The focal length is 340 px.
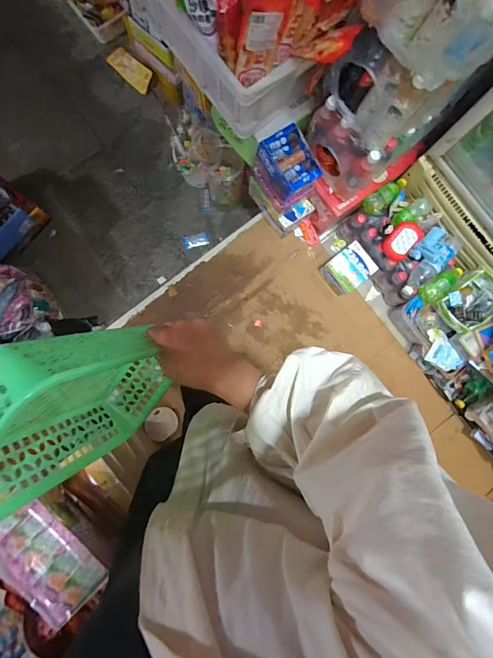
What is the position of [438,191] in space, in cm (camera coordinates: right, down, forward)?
(58.8, -42.0, 104.1)

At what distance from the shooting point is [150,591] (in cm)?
20.1

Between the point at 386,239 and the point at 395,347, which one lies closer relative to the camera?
the point at 386,239

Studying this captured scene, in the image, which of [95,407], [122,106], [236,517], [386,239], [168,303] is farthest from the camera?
[122,106]

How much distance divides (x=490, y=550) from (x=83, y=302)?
1.361m

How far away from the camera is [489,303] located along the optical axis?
1.010 meters

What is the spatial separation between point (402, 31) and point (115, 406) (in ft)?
2.728

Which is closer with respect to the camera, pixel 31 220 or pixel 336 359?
pixel 336 359

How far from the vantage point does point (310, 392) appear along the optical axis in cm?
36.2

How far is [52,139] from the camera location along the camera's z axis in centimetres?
126.0

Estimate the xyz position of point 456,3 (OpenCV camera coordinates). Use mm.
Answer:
(323, -499, 522)

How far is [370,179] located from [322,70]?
0.331 m

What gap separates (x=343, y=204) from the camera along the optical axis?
3.502 ft

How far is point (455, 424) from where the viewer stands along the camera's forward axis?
1.258m

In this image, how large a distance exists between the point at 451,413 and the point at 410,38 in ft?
3.758

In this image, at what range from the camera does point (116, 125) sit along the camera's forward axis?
1.256 metres

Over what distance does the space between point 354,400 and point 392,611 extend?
0.732 feet

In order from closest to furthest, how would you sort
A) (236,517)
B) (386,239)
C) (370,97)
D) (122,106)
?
(236,517) → (370,97) → (386,239) → (122,106)

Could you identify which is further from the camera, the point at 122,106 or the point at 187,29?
the point at 122,106

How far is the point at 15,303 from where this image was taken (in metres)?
1.118

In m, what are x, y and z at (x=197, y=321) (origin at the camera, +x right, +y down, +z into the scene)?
(-0.060, -0.010, 0.419)

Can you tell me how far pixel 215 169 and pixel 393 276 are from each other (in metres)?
0.739

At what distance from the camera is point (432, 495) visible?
0.156 meters
